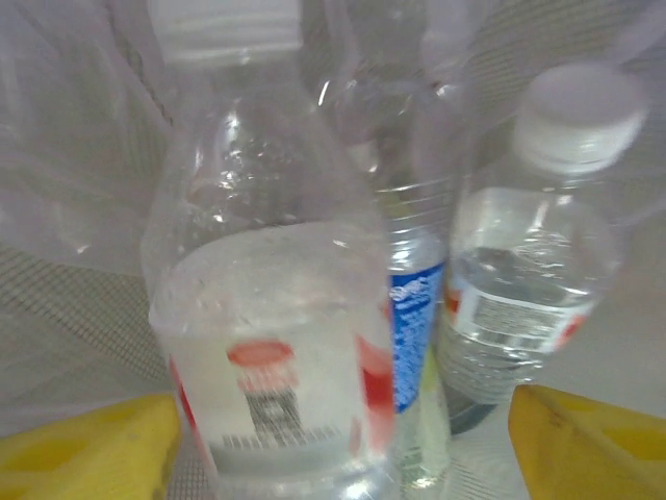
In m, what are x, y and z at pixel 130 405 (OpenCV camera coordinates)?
(-0.043, 0.032, 0.084)

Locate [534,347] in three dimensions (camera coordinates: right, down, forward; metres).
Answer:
(0.090, 0.044, 0.182)

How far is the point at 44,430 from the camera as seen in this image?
7.3cm

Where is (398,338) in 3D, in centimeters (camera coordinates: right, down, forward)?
(2.5, 3.5, 16.1)

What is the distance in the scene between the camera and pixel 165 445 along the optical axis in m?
0.09

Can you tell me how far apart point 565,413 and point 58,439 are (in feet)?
0.30

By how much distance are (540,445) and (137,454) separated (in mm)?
79

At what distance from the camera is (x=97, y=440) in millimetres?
70

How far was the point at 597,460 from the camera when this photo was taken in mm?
63

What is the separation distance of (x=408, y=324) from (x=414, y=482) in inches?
5.90

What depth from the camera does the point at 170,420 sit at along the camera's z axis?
0.297ft

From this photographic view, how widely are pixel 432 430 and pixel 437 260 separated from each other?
0.15 metres

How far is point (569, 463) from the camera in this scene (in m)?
0.07

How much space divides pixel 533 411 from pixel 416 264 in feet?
0.24

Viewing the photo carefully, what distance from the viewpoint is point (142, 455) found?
0.258ft

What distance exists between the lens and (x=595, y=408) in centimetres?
7.7

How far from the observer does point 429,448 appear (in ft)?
0.83
